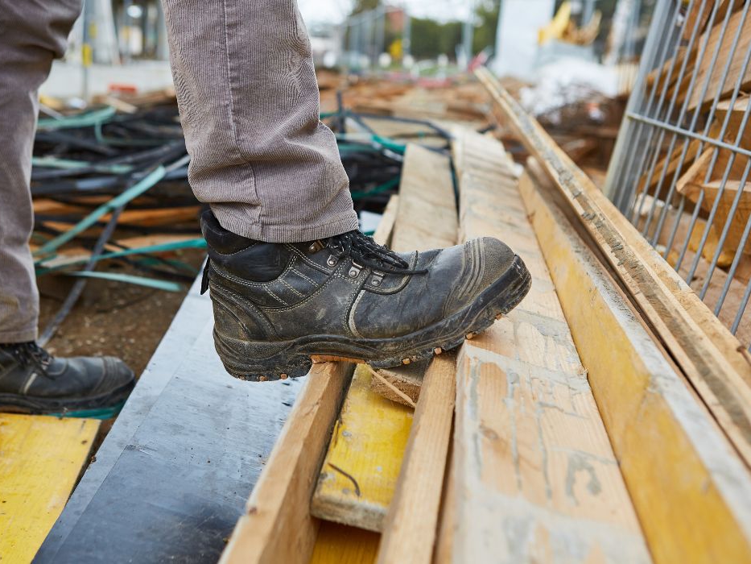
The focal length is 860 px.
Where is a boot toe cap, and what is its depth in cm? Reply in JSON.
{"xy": [480, 269], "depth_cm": 79.8}
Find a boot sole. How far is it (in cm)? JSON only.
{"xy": [375, 349], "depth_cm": 80.0}
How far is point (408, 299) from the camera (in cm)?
80.2
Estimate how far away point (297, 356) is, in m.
0.824
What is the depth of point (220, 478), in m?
0.797
